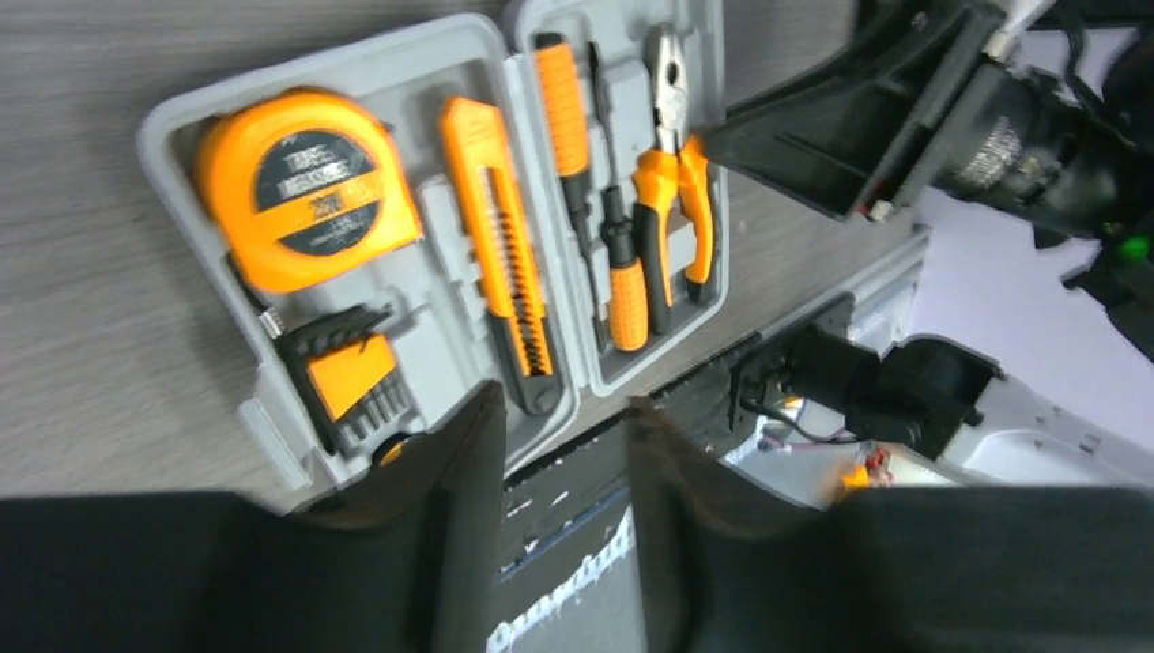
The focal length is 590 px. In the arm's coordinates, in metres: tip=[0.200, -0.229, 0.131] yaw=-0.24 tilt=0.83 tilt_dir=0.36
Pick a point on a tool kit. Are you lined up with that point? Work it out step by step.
Tool kit: at (442, 189)
Spot straight below the gripper: (377, 287)
Error right in the image ≈ 0.029 m
Error up in the image ≈ 0.033 m
Image right, in the arm's axes = (cos(yaw), sin(yaw)) = (cos(-0.24), sin(-0.24)) = (0.971, -0.238)
Image up, in the arm's axes = (-sin(yaw), cos(yaw)) = (0.238, 0.971)
Move = error right × image right + error up × image up = 0.029 × (0.971, -0.238) + 0.033 × (0.238, 0.971) = (0.036, 0.025) m
New position = tip + move = (0.200, -0.229) + (0.036, 0.025) = (0.236, -0.204) m
Length of the move = √(0.036² + 0.025²) = 0.044 m
Lined up (within 0.02 m)? 0.044 ≥ 0.02, so no
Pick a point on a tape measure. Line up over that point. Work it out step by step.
Tape measure: at (306, 193)
Spot straight below the gripper: (377, 287)
Error right in the image ≈ -0.023 m
Error up in the image ≈ 0.041 m
Image right, in the arm's axes = (cos(yaw), sin(yaw)) = (cos(-0.24), sin(-0.24)) = (0.971, -0.238)
Image up, in the arm's axes = (-sin(yaw), cos(yaw)) = (0.238, 0.971)
Move = error right × image right + error up × image up = -0.023 × (0.971, -0.238) + 0.041 × (0.238, 0.971) = (-0.013, 0.045) m
New position = tip + move = (0.200, -0.229) + (-0.013, 0.045) = (0.187, -0.184) m
Length of the move = √((-0.013)² + 0.045²) = 0.047 m
Already lined up (within 0.02 m)? 0.047 ≥ 0.02, so no
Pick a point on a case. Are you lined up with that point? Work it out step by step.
Case: at (447, 57)
Spot straight below the gripper: (377, 287)
Error right in the image ≈ 0.034 m
Error up in the image ≈ 0.078 m
Image right, in the arm's axes = (cos(yaw), sin(yaw)) = (cos(-0.24), sin(-0.24)) = (0.971, -0.238)
Image up, in the arm's axes = (-sin(yaw), cos(yaw)) = (0.238, 0.971)
Move = error right × image right + error up × image up = 0.034 × (0.971, -0.238) + 0.078 × (0.238, 0.971) = (0.052, 0.068) m
New position = tip + move = (0.200, -0.229) + (0.052, 0.068) = (0.252, -0.161) m
Length of the move = √(0.052² + 0.068²) = 0.086 m
Lined up (within 0.02 m)? 0.086 ≥ 0.02, so no
